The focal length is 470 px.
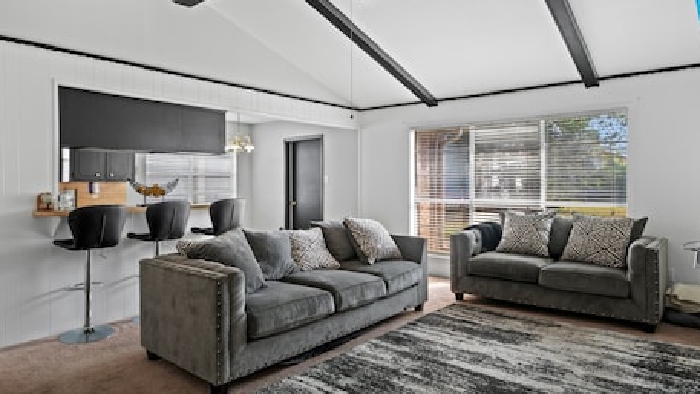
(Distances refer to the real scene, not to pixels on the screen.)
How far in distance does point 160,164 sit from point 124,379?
14.5 feet

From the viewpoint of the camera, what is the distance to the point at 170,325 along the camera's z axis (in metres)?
2.93

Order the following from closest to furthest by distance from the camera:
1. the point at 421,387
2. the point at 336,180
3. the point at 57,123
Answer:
the point at 421,387 < the point at 57,123 < the point at 336,180

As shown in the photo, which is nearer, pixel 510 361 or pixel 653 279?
pixel 510 361

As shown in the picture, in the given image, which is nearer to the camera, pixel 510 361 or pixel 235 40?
pixel 510 361

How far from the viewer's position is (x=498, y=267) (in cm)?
452

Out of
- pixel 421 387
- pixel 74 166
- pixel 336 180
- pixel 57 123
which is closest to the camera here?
pixel 421 387

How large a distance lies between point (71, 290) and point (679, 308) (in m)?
5.04

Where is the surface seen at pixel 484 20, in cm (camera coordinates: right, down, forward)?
(121, -158, 431)

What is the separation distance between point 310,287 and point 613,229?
2.86 m

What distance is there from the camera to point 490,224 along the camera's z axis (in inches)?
207

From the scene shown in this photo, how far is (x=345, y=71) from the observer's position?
580 centimetres

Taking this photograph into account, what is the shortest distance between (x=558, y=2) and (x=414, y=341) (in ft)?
9.29

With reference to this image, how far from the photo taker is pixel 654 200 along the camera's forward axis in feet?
15.4

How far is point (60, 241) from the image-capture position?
3679 millimetres

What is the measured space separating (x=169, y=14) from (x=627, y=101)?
14.8ft

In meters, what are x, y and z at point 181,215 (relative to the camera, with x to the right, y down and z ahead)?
(-1.48, 0.16, 4.12)

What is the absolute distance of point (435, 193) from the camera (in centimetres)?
641

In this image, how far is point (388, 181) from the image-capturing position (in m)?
6.71

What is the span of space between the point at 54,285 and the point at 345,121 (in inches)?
166

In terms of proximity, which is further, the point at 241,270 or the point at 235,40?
the point at 235,40

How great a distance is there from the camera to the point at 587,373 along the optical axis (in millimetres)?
2947

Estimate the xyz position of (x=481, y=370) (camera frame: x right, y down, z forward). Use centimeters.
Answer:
(82, 109, 299)
